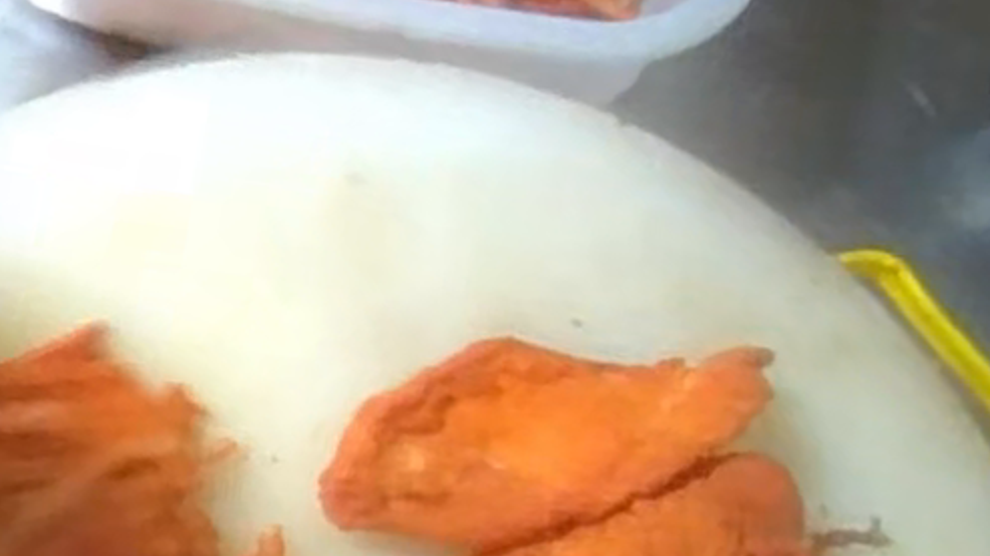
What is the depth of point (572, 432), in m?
0.379
